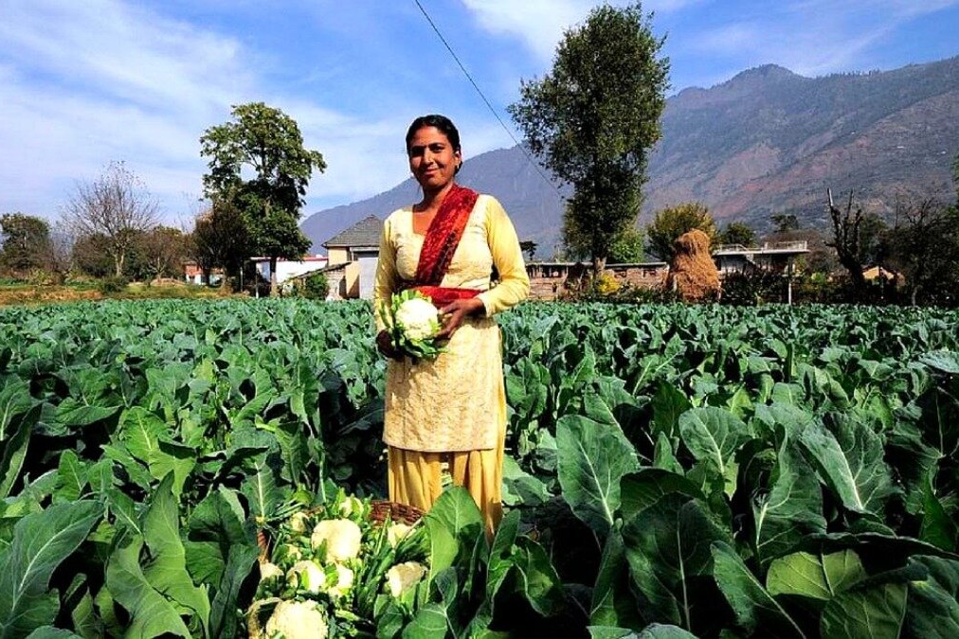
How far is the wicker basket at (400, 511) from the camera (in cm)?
199.0
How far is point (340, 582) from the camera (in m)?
1.42
